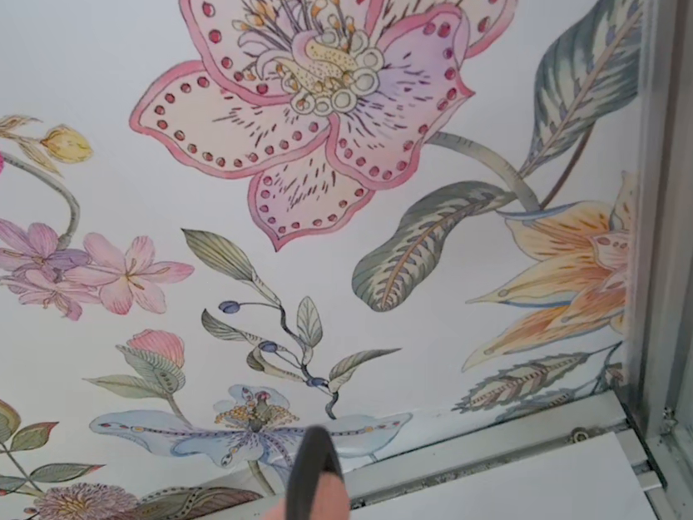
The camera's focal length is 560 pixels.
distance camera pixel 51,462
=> 41.5 cm.
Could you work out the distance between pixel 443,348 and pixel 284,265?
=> 13.8 cm.
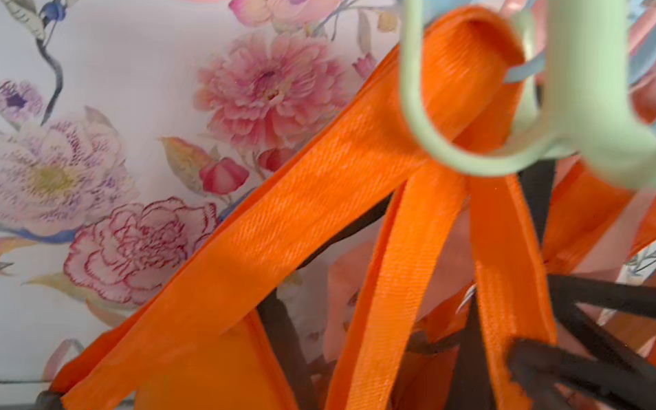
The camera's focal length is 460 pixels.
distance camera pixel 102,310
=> 46.0 cm.
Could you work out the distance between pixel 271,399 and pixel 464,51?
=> 31.9 cm.
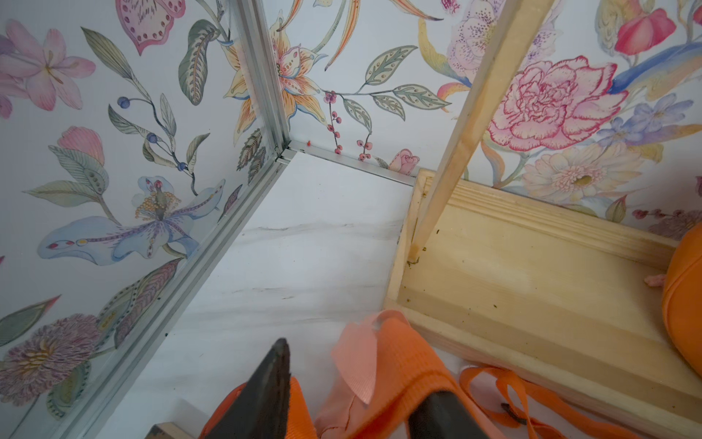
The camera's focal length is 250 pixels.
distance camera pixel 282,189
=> 44.9 cm.
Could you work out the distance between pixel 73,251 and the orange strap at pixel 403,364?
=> 37.8 cm.
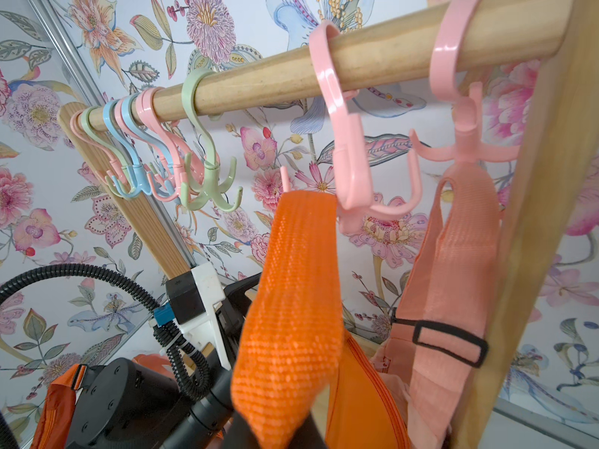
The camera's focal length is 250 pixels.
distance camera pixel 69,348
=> 65.2 cm.
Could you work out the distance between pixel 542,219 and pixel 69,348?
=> 98.7 cm.
